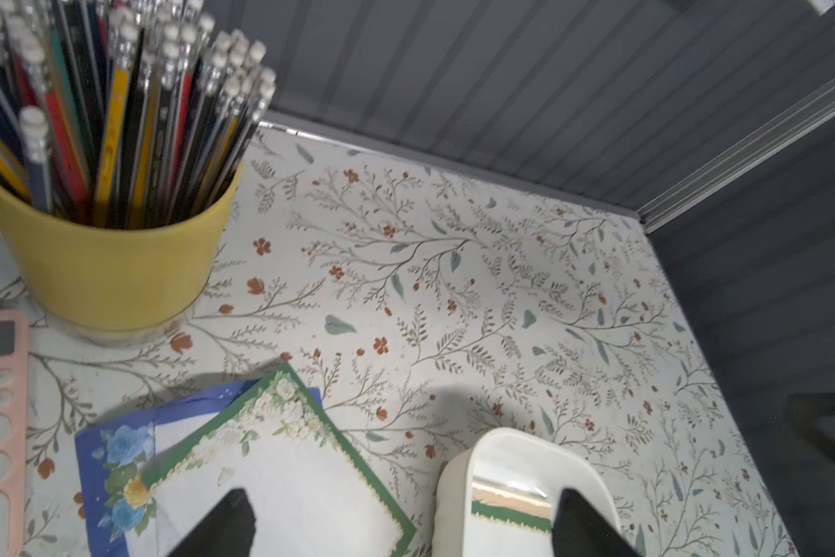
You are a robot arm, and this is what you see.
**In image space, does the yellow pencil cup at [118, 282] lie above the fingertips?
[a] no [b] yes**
b

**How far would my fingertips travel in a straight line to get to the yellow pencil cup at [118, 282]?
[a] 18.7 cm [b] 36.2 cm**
a

